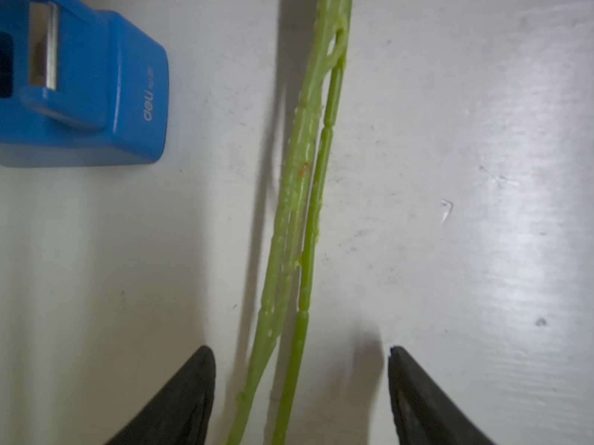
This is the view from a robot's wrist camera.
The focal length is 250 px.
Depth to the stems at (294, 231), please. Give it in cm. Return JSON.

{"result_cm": 10.4}

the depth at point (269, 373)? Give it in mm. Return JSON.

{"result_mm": 113}

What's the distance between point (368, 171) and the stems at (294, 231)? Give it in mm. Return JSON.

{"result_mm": 38}

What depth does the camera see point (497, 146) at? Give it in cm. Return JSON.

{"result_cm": 9.3}

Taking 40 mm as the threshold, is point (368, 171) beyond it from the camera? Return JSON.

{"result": true}

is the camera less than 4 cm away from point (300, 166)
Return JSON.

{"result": false}

